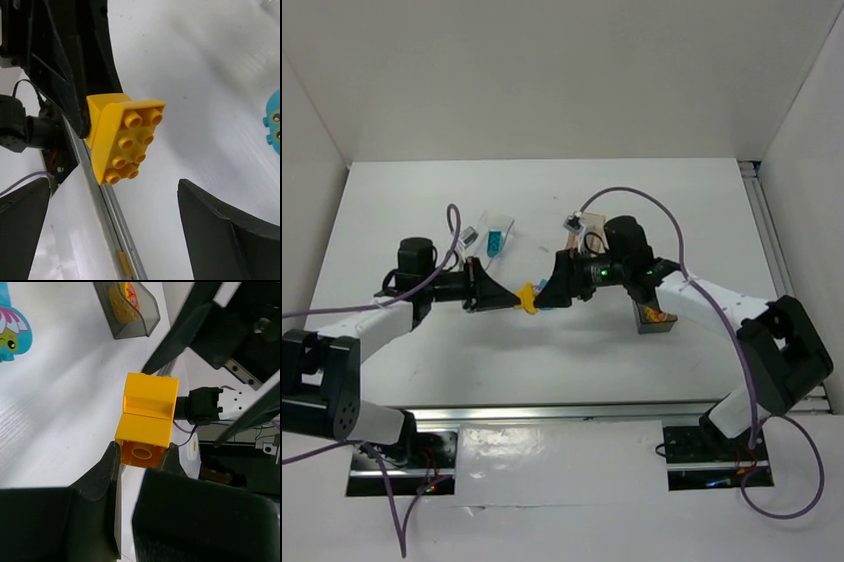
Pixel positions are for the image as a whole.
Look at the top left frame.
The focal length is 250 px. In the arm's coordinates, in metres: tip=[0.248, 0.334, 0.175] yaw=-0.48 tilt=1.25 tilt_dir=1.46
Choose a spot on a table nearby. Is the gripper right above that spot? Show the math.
Table nearby: at (193, 127)
Where the gripper would land: (231, 192)
Gap right in the image ~ -0.036 m
Gap up in the image ~ 0.077 m
Image right, in the arm's axes = (cos(yaw), sin(yaw)) = (cos(-0.48), sin(-0.48)) = (0.887, -0.462)
Image up, in the arm's axes = (-sin(yaw), cos(yaw)) = (0.462, 0.887)
Move = gap right * image right + gap up * image up = -0.036 * (0.887, -0.462) + 0.077 * (0.462, 0.887) = (0.004, 0.085) m
New position = tip + move = (0.248, 0.334) + (0.004, 0.085) = (0.252, 0.419) m
Distance to move = sqrt(0.004**2 + 0.085**2) = 0.085 m
Lined up (within 0.02 m)? 0.085 >= 0.02, so no
